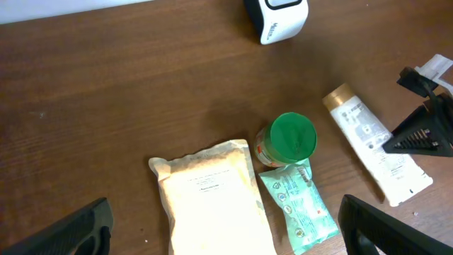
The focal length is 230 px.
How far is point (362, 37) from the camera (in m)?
0.475
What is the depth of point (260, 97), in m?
0.402
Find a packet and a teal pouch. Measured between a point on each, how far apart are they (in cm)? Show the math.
Packet: pixel (209, 192), depth: about 32.5 cm
Teal pouch: pixel (312, 227), depth: about 32.1 cm
Gap across the image: about 15.2 cm
Depth gap = 32.5 - 32.1 = 0.4 cm
Total distance = sqrt(gap across the image^2 + depth gap^2) = sqrt(15.2^2 + 0.4^2) = 15.2 cm
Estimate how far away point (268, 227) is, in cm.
33.8
